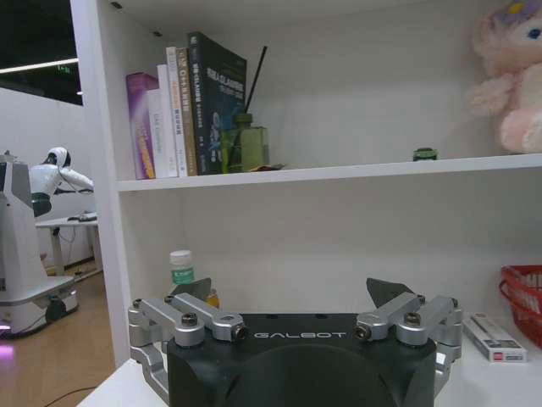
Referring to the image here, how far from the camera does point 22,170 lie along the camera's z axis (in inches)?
95.28

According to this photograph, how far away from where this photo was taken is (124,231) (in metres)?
0.620

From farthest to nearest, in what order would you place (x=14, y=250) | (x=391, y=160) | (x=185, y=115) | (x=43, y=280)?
(x=43, y=280), (x=14, y=250), (x=391, y=160), (x=185, y=115)

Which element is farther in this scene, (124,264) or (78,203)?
(78,203)

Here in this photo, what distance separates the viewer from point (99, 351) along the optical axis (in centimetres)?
212.9

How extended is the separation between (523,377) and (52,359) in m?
2.463

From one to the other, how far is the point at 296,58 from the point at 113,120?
411mm

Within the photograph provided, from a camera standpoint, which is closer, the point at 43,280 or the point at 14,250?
the point at 14,250

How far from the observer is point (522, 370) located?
1.751ft

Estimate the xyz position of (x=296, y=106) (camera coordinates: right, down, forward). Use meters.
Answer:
(0.057, -0.227, 0.755)

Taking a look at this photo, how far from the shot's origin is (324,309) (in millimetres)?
792

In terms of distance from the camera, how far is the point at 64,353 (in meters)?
2.147

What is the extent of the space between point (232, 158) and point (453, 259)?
20.56 inches

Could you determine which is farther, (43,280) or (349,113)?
(43,280)

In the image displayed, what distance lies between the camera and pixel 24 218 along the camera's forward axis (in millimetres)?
2430

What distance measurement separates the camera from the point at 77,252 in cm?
424.2

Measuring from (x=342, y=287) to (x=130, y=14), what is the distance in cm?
73.2

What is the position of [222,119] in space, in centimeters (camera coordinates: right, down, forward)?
(-10.0, -17.5, 67.4)

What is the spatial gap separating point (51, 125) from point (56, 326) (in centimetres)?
258.2

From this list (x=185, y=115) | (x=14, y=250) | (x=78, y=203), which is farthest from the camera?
(x=78, y=203)

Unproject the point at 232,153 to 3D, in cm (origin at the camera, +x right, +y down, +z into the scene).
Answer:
(-7.9, -10.8, 67.2)

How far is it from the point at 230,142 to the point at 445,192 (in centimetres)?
46.5

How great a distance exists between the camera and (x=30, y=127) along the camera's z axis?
3.745 metres
